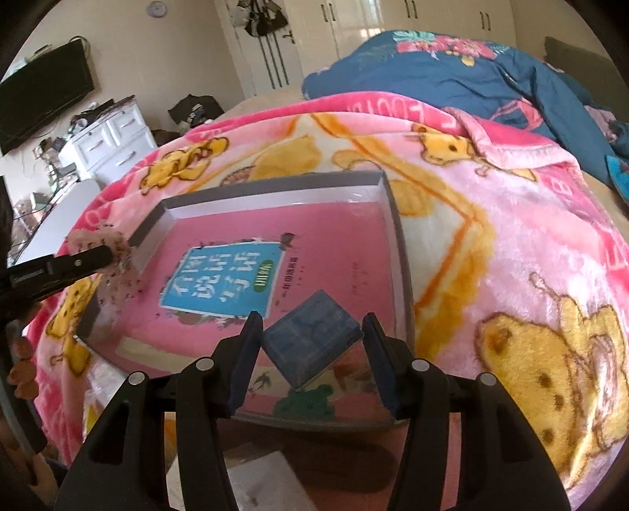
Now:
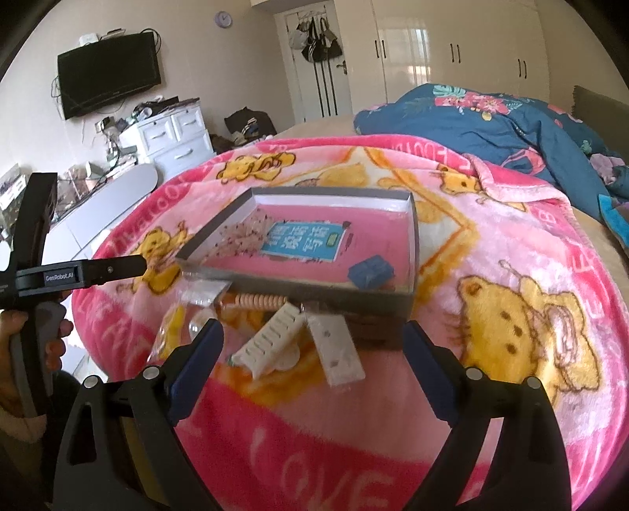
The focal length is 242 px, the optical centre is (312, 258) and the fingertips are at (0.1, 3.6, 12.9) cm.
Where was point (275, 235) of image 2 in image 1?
[187, 274]
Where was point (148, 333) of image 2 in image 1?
[77, 433]
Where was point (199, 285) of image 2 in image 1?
[102, 373]
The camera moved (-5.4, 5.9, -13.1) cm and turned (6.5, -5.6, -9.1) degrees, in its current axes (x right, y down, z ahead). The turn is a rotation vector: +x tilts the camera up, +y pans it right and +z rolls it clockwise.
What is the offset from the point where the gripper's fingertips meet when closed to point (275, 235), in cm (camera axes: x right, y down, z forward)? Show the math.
Same point in image 1: (187, 274)
Lens distortion: too large to triangulate
Depth ≈ 36.7 cm
Right of the camera = (x − centre x) × depth / focal length = (275 − 312) × 36.7 / 242 = -5.6 cm
Down from the camera = (y − centre y) × depth / focal length = (235 − 258) × 36.7 / 242 = -3.5 cm
From the fingertips = (right, down, depth) − fingertips = (-5.6, -3.5, 36.7) − (0.1, 3.6, 12.9) = (-5.7, -7.1, 23.8) cm
Between the fingers? no
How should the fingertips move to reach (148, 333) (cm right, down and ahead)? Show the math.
Same point in image 1: (77, 433)
Lens distortion: too large to triangulate
Depth ≈ 23.6 cm
Right of the camera ≈ -20.2 cm
Down from the camera ≈ 9.2 cm
From the fingertips = (right, down, depth) − fingertips = (-20.2, 9.2, 23.6) − (0.1, 3.6, 12.9) = (-20.3, 5.6, 10.7) cm
Between the fingers? no
